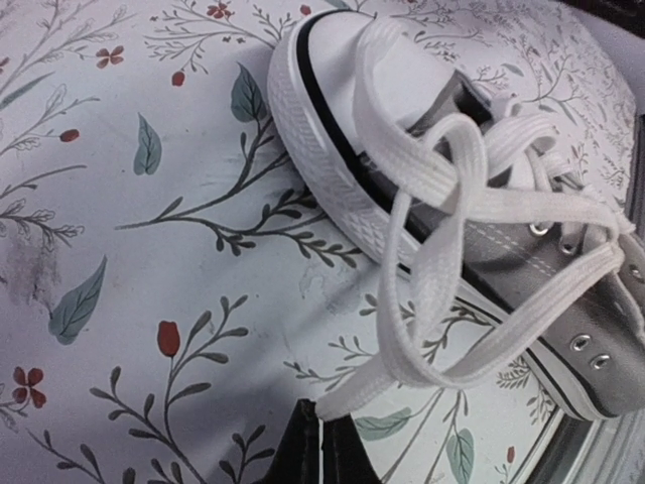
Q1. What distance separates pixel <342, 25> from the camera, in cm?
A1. 10

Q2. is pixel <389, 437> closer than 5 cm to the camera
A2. no

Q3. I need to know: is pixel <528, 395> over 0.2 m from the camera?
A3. no

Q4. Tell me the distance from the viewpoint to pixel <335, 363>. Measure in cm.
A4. 11

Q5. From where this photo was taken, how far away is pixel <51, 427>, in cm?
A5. 8

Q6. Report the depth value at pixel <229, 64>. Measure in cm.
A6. 13

